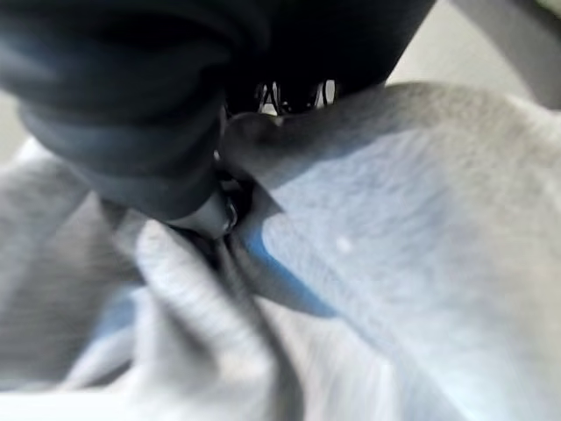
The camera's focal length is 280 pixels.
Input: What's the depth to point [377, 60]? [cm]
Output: Looks like 7.6 cm.
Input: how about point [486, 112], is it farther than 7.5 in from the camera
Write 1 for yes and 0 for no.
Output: 0
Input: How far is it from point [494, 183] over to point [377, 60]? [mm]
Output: Around 45 mm.
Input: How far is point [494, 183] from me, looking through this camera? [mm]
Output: About 73 mm from the camera.
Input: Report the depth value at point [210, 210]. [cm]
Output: Approximately 8.2 cm.
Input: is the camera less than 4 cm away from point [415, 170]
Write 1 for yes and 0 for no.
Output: 0
